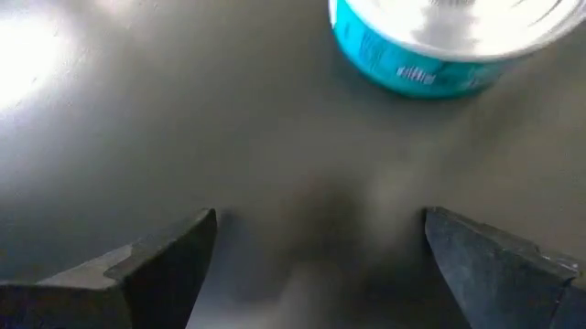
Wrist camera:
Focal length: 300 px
(1) In the image from the wrist camera, what shift lines the gripper up on the teal can located at (440, 46)? I need it in centimetres.
Solution: 3.1 to the right / 5.9 up
(2) depth of the teal can located at (440, 46)
I need it in centimetres. Number only.
Solution: 8.4
